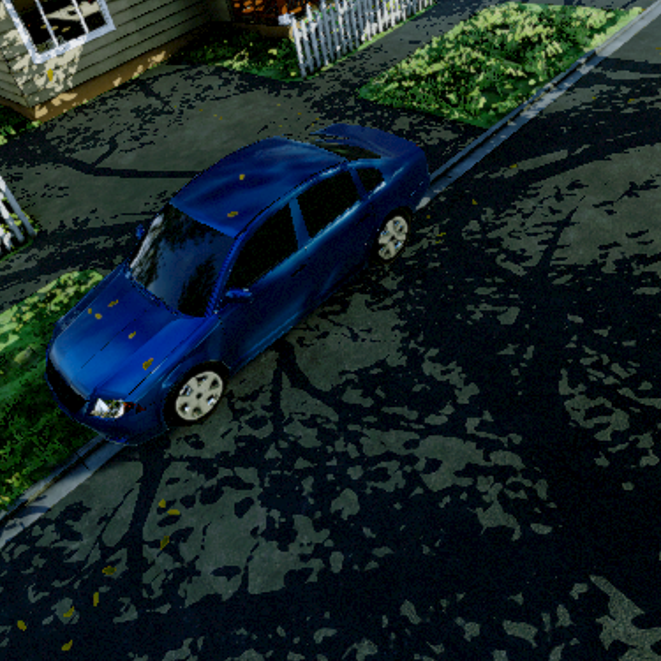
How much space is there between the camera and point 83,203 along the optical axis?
28.1 feet

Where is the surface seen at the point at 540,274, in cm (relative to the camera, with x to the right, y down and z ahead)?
(210, -60, 595)

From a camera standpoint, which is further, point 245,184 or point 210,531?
point 245,184

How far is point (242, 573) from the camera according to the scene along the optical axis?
14.0 feet

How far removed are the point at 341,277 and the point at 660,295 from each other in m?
2.94

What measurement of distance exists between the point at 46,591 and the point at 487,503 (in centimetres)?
344

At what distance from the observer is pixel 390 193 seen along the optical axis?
5.91 metres

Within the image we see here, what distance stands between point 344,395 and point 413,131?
494cm

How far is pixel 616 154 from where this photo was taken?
7201mm

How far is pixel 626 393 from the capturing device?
4.82m

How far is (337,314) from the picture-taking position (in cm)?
603

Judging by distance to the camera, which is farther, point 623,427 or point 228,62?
point 228,62

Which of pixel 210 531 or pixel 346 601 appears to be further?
pixel 210 531

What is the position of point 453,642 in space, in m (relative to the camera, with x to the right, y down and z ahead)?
(0.74, 1.93, 3.77)

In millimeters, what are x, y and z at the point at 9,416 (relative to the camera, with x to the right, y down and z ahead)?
(-3310, 880, 5581)

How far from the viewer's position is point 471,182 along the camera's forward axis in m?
7.35

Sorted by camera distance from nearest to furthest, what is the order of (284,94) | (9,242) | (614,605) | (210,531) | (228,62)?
(614,605) → (210,531) → (9,242) → (284,94) → (228,62)

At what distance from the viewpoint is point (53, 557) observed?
4.57 meters

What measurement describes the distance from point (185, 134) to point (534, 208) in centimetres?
615

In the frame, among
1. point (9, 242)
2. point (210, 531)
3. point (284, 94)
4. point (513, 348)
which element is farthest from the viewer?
point (284, 94)

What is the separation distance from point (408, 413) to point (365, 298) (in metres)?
1.56

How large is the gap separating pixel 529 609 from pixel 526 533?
1.62 feet

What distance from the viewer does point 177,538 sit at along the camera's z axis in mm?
4524
